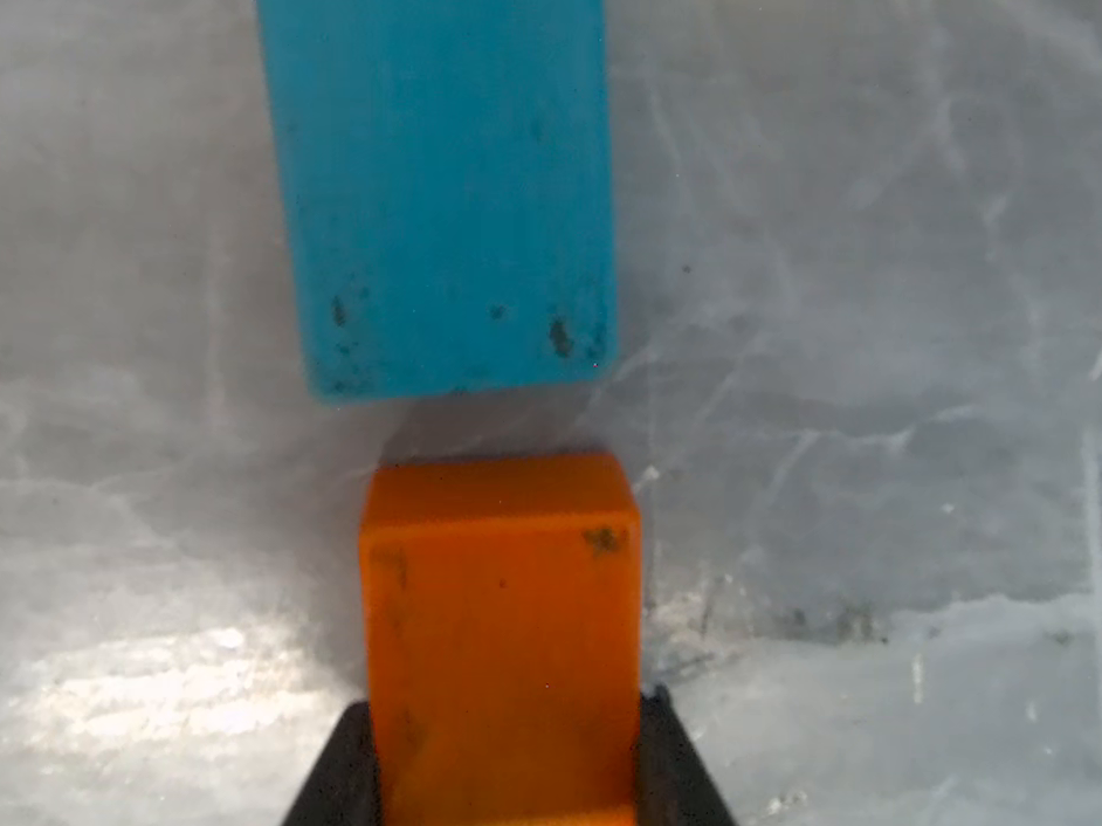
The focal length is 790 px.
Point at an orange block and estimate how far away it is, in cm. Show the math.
Position in the image: (494, 544)
Edges: (376, 734), (635, 734)
Span in pixels = 635 - 376 = 259 px
Real span ~ 2.8 cm
Depth = focal length * real span / span in pixels = 790 * 2.8 / 259 = 8.5 cm
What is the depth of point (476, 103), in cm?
6.9
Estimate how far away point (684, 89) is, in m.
0.09
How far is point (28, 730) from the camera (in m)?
0.10
